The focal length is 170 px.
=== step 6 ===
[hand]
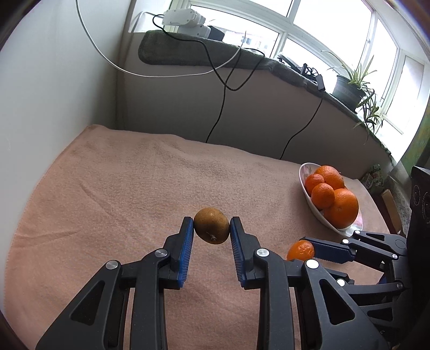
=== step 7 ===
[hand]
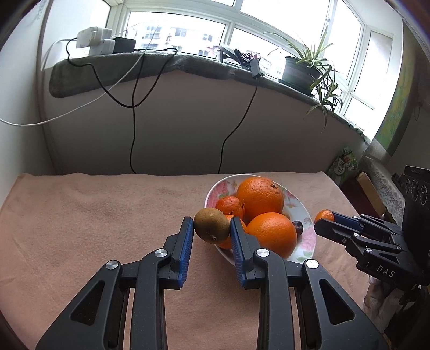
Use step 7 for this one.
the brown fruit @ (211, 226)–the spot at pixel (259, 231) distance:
7 centimeters
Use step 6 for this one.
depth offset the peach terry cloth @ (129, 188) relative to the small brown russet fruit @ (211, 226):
7 centimeters
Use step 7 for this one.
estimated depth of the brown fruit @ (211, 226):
11 centimeters
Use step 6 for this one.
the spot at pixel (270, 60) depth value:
30 centimeters
